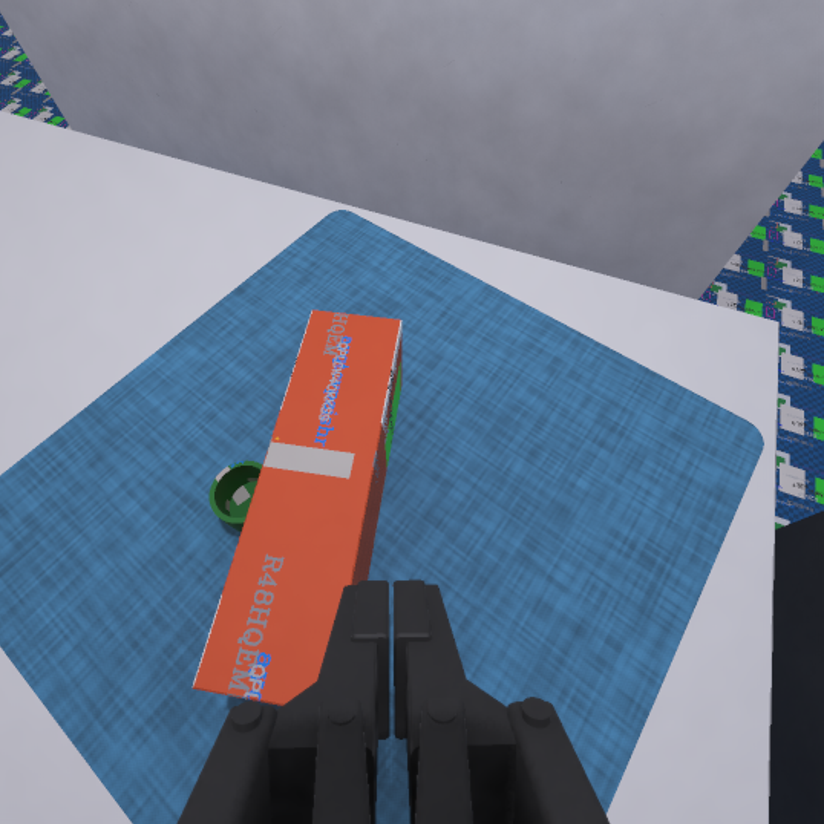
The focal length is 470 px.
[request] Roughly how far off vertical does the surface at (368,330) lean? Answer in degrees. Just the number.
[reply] 90
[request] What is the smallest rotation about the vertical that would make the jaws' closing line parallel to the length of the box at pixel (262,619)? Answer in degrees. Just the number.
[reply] 80
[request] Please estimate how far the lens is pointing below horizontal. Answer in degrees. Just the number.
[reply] 61
